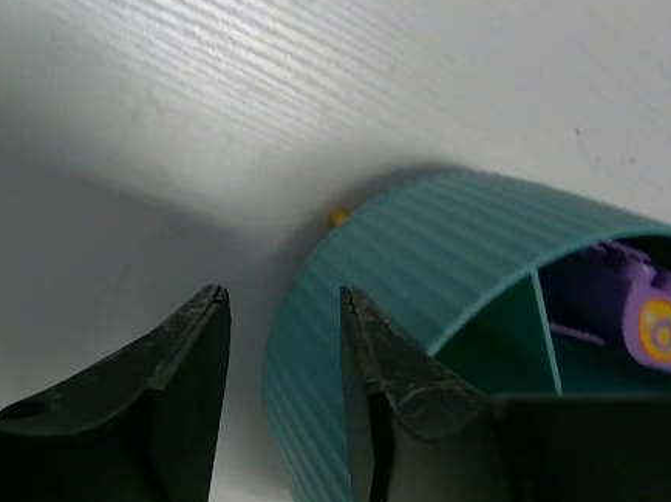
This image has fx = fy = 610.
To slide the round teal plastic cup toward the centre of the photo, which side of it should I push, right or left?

right

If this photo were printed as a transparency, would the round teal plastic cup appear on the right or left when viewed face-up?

right

